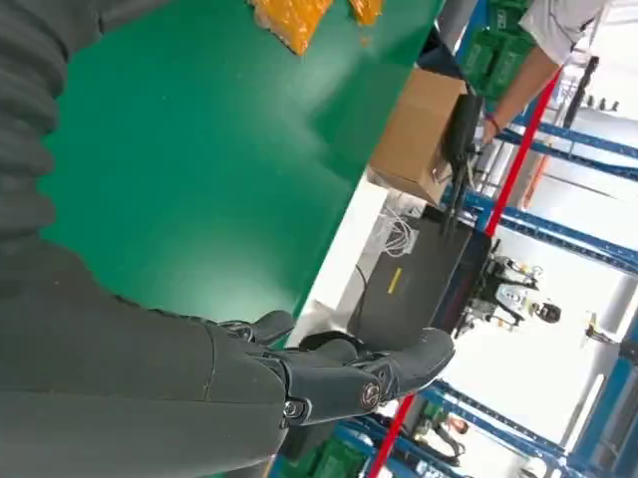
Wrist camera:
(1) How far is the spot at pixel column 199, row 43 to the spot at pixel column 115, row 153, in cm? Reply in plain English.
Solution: Measured point to point, the spot at pixel column 199, row 43 and the spot at pixel column 115, row 153 are 13.0 centimeters apart.
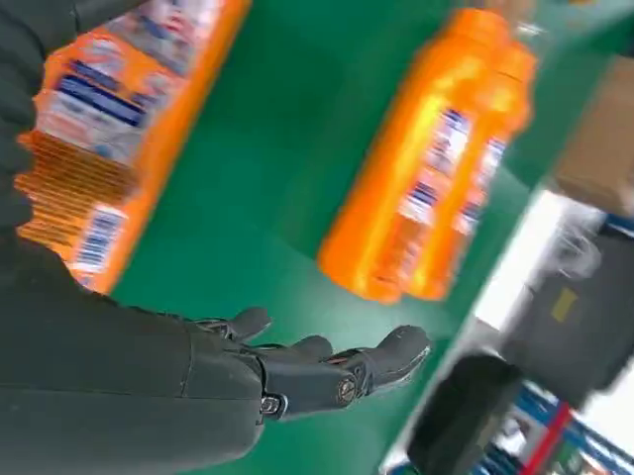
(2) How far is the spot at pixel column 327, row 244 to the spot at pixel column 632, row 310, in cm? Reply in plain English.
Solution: Measured point to point, the spot at pixel column 327, row 244 and the spot at pixel column 632, row 310 are 75.5 centimeters apart.
